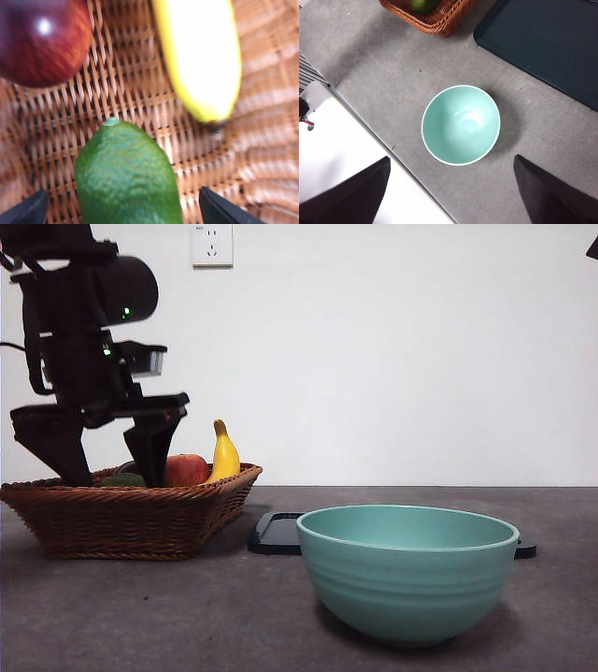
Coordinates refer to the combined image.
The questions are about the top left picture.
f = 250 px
In its own frame, the gripper should go toward the banana at (201, 56) by 40 mm to the right and 62 mm up.
Centering the tool tip on the dark red apple at (25, 39) calls for a sideways translation of 45 mm to the left.
In the tool frame, the up-or-down offset from the tool line to the dark red apple at (25, 39) is 71 mm up.
